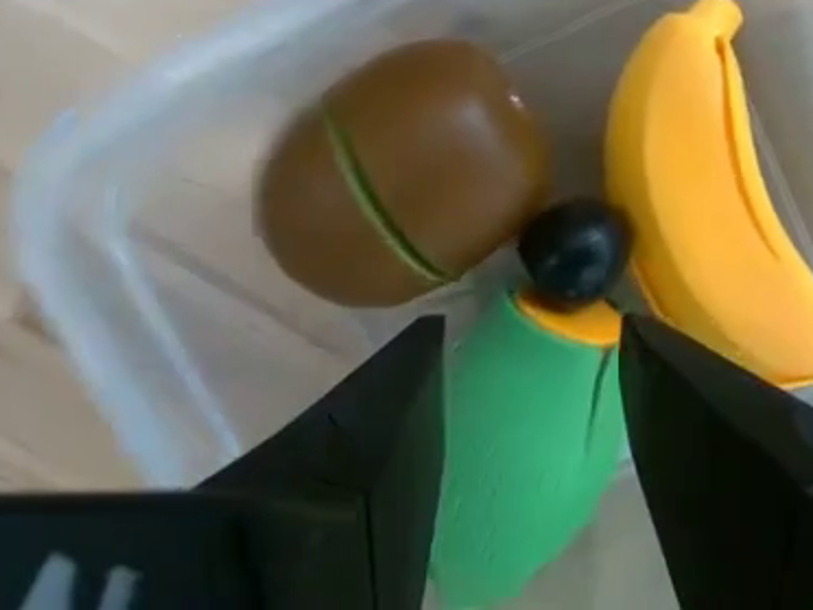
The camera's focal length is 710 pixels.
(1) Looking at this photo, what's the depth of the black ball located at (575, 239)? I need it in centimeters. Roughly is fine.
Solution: 15 centimeters.
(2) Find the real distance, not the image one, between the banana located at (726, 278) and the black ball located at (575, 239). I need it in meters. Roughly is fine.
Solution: I get 0.04 meters.
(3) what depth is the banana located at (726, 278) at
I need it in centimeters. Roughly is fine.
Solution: Somewhere near 16 centimeters.
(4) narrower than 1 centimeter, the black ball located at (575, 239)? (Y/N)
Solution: N
